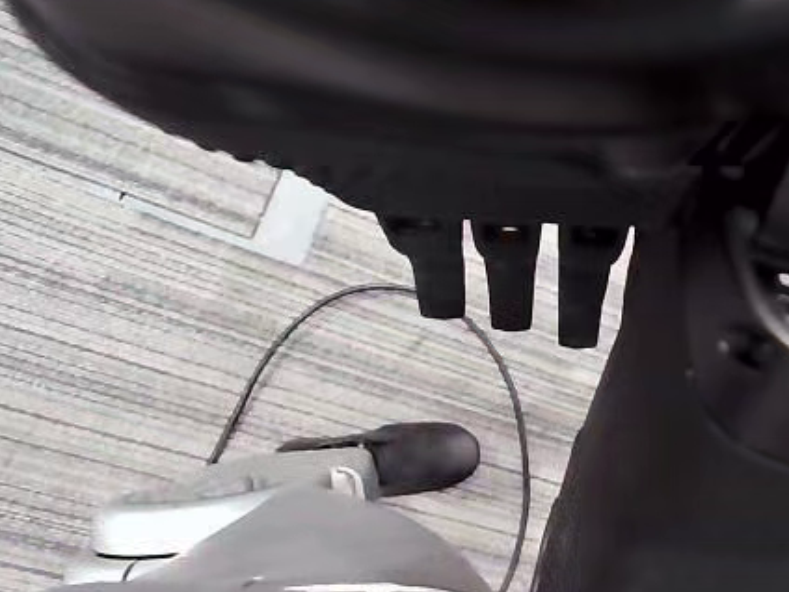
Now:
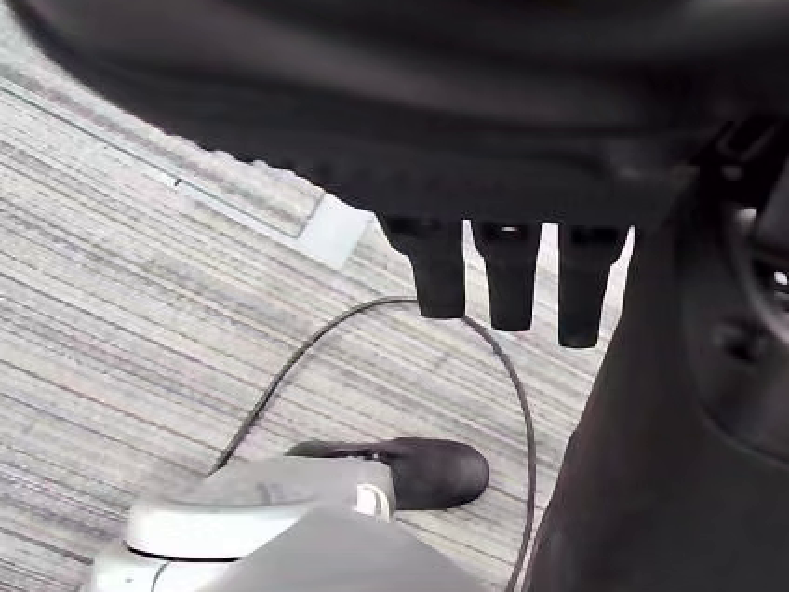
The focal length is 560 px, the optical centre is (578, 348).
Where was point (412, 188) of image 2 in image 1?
on the gripper
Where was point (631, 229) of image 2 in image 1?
on the gripper
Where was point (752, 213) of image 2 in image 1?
on the gripper
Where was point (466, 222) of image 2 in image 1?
on the gripper
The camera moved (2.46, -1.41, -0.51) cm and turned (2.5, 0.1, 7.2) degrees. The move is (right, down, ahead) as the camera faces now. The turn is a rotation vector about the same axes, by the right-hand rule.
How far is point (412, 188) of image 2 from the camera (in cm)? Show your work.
Same point in image 1: it moves with the camera, so can't triangulate
Estimated depth ≈ 5.6 cm
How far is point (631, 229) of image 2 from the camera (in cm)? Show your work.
Same point in image 1: it moves with the camera, so can't triangulate
Estimated depth ≈ 11.3 cm
